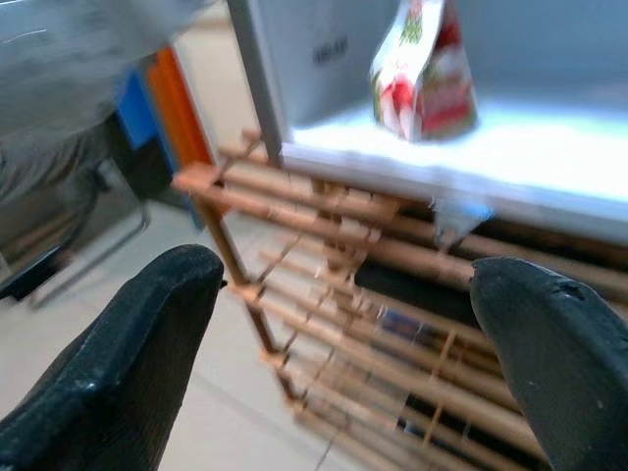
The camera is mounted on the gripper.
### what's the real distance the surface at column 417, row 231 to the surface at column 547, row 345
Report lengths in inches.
9.8

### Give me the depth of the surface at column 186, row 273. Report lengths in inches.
3.2

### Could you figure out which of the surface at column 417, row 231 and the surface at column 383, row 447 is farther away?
surface at column 383, row 447

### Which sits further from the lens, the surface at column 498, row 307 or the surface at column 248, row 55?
surface at column 248, row 55

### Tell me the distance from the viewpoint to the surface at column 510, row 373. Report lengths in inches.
3.4

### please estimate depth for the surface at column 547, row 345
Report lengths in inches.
2.8

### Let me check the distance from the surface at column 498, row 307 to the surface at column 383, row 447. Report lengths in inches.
31.2

